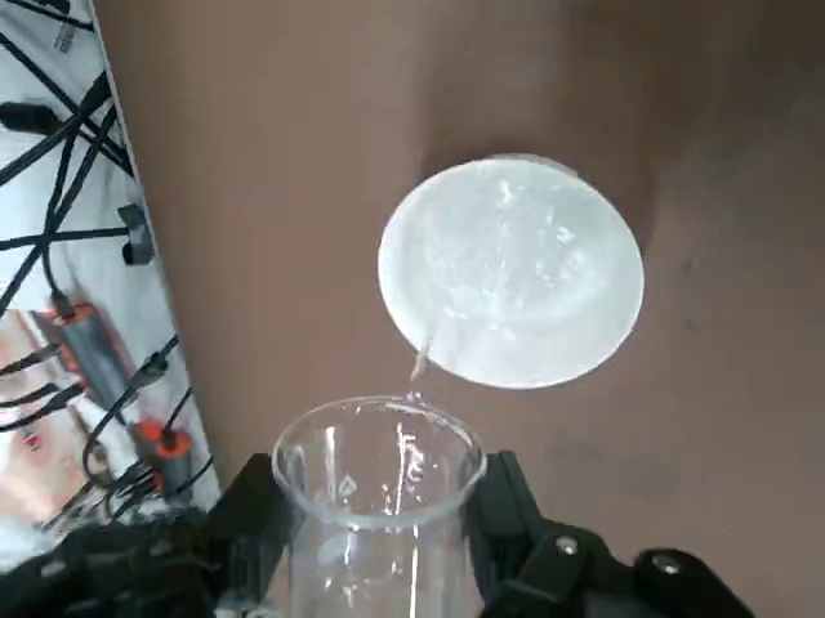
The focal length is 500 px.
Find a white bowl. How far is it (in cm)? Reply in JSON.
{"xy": [516, 272], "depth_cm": 23.7}
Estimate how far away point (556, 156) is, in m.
0.233
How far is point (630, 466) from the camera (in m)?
0.327
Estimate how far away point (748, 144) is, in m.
0.207
